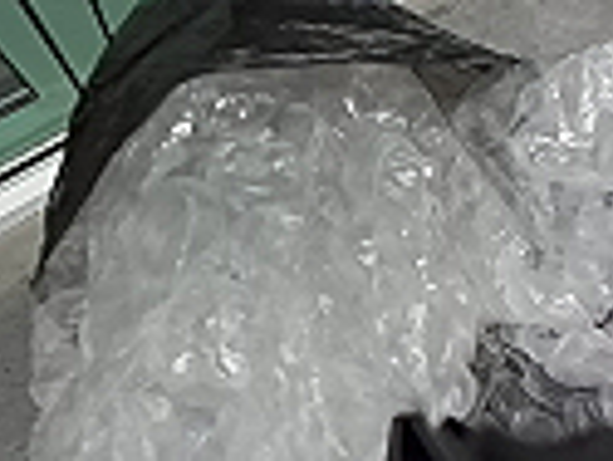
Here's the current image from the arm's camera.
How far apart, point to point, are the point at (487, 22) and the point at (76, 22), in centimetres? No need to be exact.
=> Around 80 centimetres, point to point.
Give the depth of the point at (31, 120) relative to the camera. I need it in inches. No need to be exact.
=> The camera is 28 inches from the point at (31, 120).
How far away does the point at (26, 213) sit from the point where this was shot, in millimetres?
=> 736 millimetres or so.
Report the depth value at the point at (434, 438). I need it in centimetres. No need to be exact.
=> The camera is 10 centimetres from the point at (434, 438).
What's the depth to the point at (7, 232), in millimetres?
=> Roughly 727 millimetres.
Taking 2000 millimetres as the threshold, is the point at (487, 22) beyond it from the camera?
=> No.
